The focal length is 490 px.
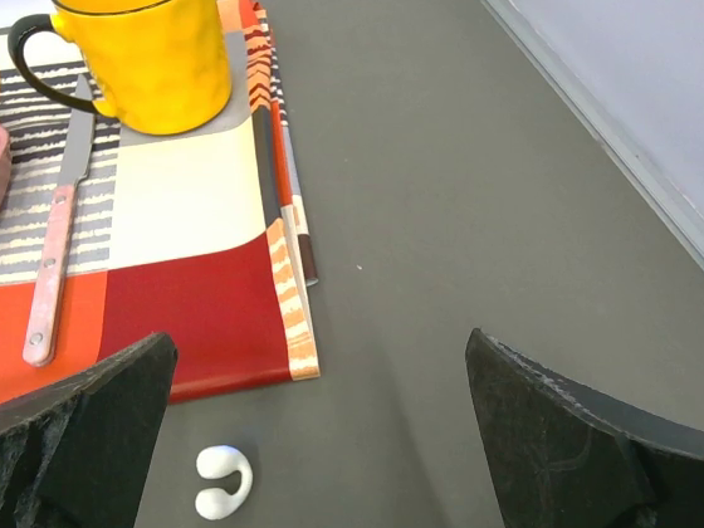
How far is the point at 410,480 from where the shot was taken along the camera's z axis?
0.662ft

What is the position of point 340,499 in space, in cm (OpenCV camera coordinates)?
(-0.5, 9.6, 19.8)

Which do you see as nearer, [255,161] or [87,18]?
[87,18]

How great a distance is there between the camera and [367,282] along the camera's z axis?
0.845 ft

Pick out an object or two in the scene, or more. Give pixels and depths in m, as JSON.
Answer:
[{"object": "hook-shaped earbud", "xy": [244, 480], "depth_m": 0.197}]

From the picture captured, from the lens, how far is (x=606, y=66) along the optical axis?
374 millimetres

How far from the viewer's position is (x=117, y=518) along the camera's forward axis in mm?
106

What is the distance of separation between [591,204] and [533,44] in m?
0.168

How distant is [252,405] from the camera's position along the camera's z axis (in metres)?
0.220

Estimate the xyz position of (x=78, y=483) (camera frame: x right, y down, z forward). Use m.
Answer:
(-0.052, 0.042, 0.089)

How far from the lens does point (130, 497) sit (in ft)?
0.373

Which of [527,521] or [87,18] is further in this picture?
[87,18]

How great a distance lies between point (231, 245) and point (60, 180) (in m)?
0.124

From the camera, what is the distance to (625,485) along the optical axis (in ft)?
0.239

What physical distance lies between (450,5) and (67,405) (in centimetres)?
42.4

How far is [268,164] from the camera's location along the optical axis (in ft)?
0.930

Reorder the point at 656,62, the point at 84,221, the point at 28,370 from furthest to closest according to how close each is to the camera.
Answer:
the point at 656,62, the point at 84,221, the point at 28,370

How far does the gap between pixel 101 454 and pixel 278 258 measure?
0.155 metres
